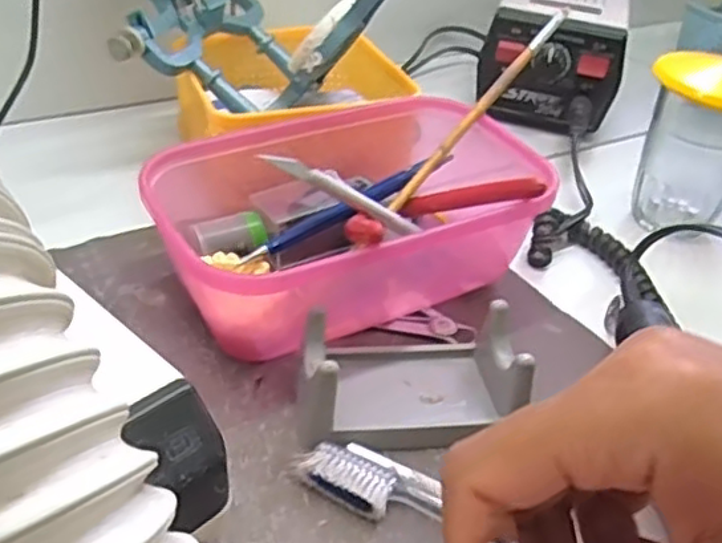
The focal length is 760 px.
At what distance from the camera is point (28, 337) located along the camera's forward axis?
0.130 meters

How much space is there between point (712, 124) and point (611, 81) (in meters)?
0.118

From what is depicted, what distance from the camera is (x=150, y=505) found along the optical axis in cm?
13.5

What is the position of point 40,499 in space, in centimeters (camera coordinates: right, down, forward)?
(-5.0, 3.6, 11.7)

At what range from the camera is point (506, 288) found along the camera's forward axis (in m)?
0.418

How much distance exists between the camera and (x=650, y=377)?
0.152 m

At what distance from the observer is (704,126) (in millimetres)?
461

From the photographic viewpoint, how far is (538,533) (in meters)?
0.187

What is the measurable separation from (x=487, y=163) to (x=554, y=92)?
175 mm

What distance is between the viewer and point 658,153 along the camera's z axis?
18.86 inches

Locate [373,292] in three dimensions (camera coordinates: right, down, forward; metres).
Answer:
(0.006, 0.010, 0.372)

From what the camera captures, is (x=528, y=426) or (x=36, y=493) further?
(x=528, y=426)

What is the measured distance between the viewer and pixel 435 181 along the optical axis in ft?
1.485

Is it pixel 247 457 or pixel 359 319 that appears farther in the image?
pixel 359 319

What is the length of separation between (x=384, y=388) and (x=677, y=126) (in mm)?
261

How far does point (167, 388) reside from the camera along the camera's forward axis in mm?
243

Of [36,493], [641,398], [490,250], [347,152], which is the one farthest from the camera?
[347,152]

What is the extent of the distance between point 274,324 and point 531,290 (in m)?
0.155

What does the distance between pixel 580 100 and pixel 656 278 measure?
0.518 ft

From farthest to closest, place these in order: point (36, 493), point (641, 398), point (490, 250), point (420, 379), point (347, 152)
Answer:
point (347, 152) > point (490, 250) > point (420, 379) > point (641, 398) > point (36, 493)

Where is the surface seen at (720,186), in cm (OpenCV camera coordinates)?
(21.8, -5.1, 47.2)

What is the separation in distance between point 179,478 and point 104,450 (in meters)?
0.105

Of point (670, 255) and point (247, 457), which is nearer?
point (247, 457)
